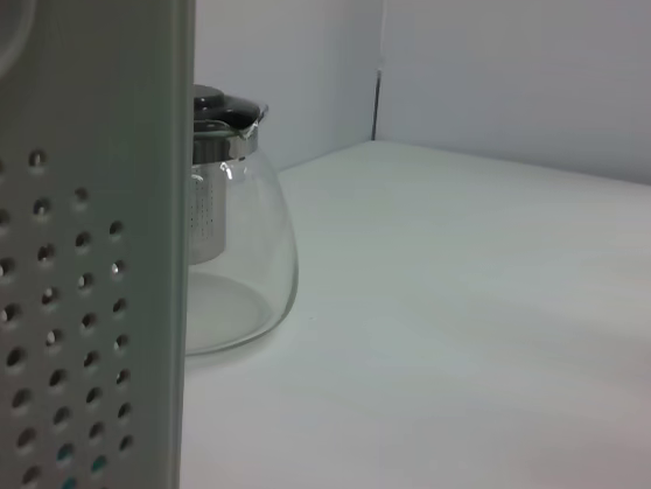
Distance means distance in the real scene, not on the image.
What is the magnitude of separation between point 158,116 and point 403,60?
686 mm

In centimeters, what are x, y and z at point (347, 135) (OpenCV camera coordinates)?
(2.4, -12.2, 80.3)

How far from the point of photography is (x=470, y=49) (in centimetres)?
78.7

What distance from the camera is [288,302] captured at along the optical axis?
0.389 m

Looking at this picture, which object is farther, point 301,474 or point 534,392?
point 534,392

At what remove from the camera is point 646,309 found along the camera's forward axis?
44.2 centimetres

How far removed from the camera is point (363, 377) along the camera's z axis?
347 millimetres

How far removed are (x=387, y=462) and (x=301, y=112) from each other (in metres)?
0.479

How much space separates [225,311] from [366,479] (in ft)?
0.415

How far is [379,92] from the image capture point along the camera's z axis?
0.846 meters

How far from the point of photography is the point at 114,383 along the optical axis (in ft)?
0.595

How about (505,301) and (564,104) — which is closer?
(505,301)

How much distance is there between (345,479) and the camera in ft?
0.905

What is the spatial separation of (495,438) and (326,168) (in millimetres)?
449

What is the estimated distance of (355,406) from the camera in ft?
1.061

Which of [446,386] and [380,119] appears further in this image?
[380,119]

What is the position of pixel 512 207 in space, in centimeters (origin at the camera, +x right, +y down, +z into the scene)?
(16.4, -3.3, 62.9)
